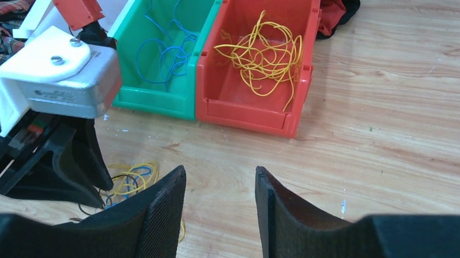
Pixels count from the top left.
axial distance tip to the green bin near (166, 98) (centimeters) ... 15.6
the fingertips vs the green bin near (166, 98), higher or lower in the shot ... lower
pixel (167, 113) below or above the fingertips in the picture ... above
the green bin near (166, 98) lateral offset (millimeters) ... left by 73
